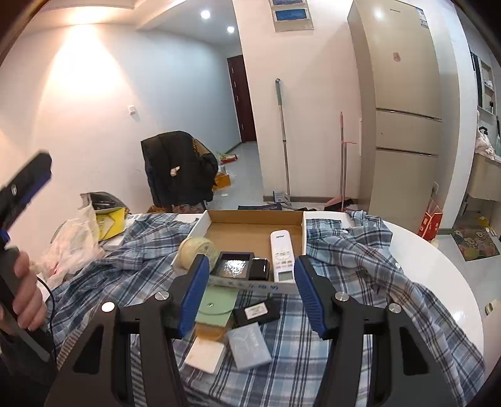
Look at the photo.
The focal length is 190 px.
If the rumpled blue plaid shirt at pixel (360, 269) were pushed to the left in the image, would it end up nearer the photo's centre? yes
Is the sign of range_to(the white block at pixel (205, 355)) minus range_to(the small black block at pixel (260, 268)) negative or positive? negative
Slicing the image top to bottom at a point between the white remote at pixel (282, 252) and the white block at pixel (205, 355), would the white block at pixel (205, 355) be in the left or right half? left
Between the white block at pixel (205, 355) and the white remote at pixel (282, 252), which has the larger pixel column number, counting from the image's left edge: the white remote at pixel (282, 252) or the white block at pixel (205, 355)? the white remote
